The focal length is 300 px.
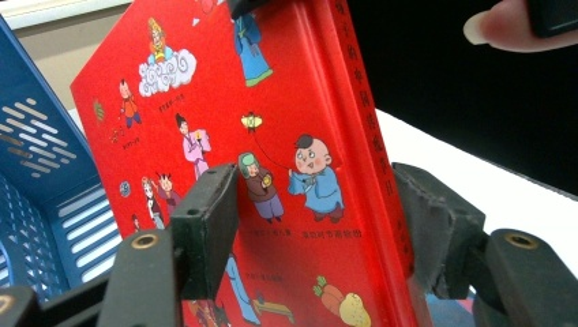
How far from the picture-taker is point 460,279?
69mm

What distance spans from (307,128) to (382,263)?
0.144 ft

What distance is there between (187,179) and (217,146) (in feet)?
0.12

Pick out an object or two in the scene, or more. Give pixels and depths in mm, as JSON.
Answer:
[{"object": "cover", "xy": [286, 102], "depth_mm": 88}]

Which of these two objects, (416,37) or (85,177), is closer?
(85,177)

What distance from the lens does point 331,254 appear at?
91 mm

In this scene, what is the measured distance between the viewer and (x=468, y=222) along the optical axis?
6.4 centimetres

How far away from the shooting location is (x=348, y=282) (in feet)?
0.29

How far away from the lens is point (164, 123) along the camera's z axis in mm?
146

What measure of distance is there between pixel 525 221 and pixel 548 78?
68.9 centimetres

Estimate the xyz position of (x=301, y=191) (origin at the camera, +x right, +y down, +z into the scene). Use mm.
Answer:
(4, 8, 91)

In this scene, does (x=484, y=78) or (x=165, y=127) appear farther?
(x=484, y=78)

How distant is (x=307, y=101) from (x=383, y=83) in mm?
1253

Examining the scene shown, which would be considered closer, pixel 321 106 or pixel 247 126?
pixel 321 106

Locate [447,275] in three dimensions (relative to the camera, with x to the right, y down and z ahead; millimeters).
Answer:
(37, 26, 68)

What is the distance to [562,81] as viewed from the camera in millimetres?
739

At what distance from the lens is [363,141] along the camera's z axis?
0.08 metres

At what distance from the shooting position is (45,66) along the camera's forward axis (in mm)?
1203
